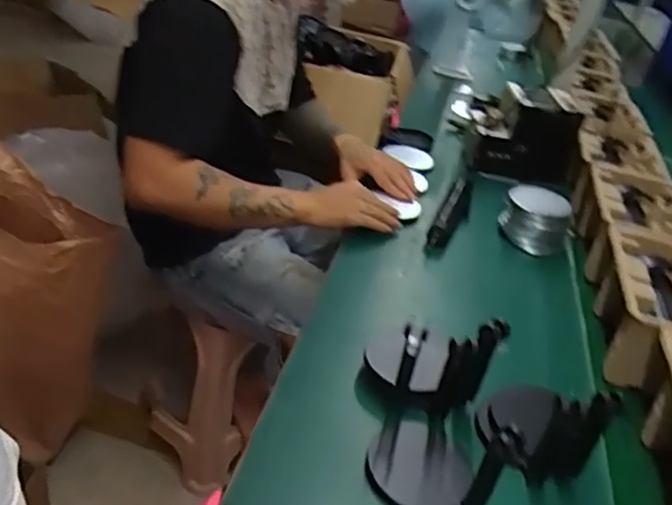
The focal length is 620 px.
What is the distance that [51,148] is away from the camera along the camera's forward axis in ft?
4.78

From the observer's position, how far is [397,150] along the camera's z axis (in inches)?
47.68

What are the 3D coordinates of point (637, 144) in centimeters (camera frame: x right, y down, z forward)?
(56.6, -20.2, 115.6)

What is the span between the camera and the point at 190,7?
34.05 inches

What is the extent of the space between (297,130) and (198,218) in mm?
370

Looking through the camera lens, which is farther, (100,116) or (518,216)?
(100,116)

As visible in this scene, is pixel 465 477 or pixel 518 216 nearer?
pixel 465 477

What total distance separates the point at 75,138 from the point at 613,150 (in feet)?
3.88

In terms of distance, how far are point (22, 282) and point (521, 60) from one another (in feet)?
5.05

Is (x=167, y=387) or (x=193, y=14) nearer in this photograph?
(x=193, y=14)

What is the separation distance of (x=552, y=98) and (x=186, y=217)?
73.7 cm

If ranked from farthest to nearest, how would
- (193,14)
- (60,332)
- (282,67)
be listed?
1. (282,67)
2. (60,332)
3. (193,14)

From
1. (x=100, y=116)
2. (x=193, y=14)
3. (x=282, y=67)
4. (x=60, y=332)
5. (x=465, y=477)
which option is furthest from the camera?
(x=100, y=116)

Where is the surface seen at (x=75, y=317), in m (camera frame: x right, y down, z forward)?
(-0.430, 0.108, 1.018)

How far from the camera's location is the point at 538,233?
37.06 inches

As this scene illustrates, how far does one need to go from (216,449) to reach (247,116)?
715 millimetres

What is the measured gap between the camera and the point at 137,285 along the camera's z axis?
130.9 centimetres

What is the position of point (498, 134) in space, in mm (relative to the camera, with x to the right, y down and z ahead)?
(306, -222, 1161)

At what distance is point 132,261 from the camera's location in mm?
1281

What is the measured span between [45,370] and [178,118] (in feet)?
1.58

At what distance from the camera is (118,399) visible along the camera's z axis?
146.9cm

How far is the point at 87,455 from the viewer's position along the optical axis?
1360mm

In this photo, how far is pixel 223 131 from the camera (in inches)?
39.83
